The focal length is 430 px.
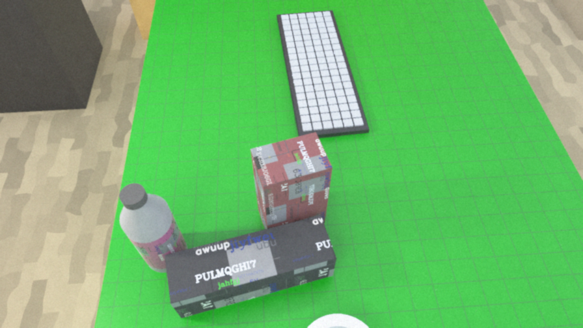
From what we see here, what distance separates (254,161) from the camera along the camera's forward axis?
1.826 feet

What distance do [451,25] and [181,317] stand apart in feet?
2.711

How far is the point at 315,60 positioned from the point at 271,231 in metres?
0.419

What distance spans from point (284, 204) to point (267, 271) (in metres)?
0.091

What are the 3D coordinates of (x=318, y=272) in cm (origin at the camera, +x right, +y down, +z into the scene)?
(3.8, 15.2, 60.0)

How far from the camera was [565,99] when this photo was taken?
171.8 centimetres

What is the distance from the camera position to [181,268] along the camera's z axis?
1.858 feet

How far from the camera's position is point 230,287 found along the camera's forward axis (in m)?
0.552

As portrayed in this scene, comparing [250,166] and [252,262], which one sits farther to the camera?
[250,166]

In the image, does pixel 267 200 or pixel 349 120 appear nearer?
pixel 267 200

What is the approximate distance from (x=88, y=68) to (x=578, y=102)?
77.87 inches

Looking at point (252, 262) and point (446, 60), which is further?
point (446, 60)

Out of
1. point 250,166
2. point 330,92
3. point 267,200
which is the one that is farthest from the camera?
point 330,92

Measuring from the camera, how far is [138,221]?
1.715 ft

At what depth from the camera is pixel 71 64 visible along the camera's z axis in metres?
1.578

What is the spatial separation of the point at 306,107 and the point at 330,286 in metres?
0.336

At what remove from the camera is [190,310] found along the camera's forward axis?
1.897 feet

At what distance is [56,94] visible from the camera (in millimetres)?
1611

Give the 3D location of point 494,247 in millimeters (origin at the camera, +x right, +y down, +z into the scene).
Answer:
(312, 129, 656)

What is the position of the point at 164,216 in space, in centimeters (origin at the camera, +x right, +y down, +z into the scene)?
(-16.2, 6.7, 54.4)

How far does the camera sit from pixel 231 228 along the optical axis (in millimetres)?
674

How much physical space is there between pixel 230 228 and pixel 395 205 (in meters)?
0.270

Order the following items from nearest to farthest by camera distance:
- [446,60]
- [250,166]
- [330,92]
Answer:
[250,166]
[330,92]
[446,60]
